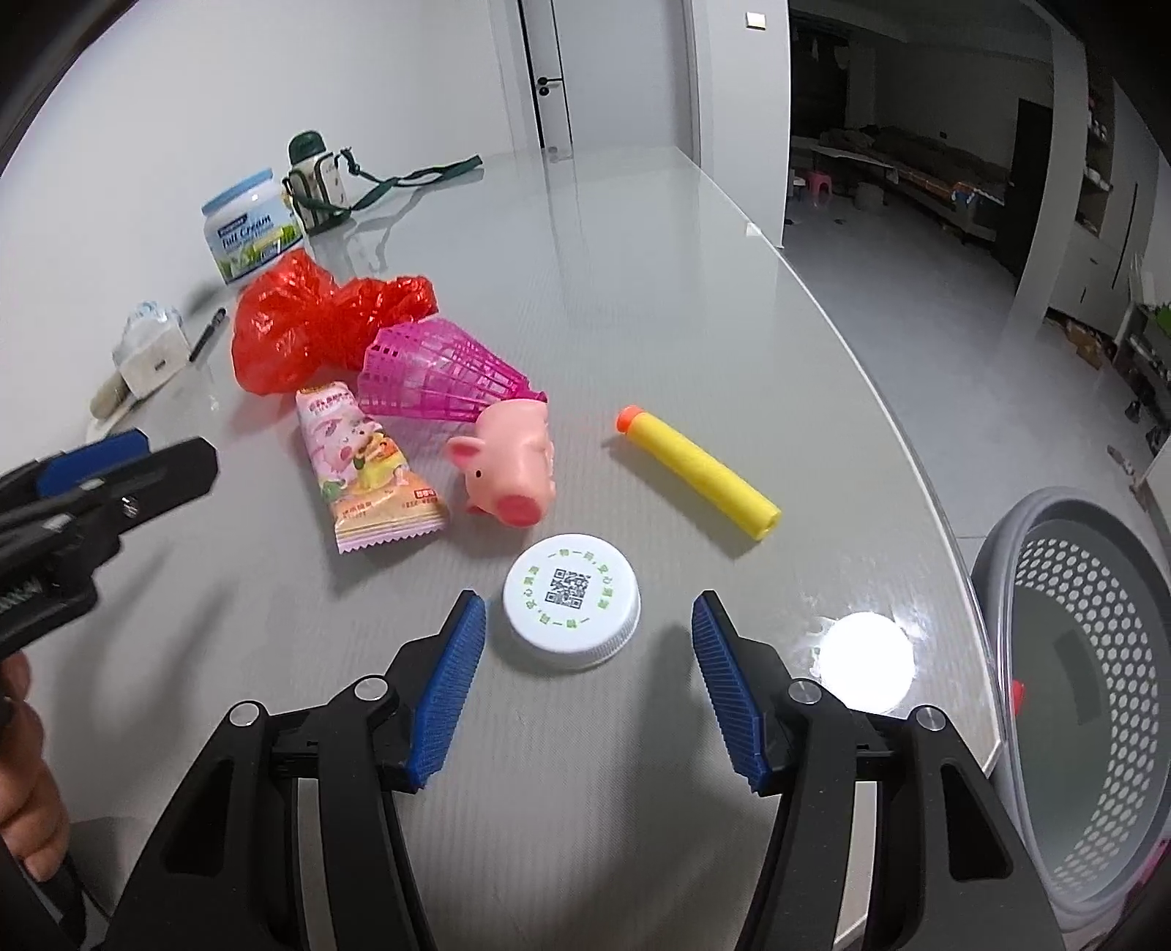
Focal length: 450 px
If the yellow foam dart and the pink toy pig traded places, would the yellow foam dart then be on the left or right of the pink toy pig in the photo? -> left
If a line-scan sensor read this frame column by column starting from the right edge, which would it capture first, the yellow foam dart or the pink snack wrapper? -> the yellow foam dart
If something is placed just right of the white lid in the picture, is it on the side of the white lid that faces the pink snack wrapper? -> no
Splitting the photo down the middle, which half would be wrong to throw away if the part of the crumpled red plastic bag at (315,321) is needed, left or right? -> left
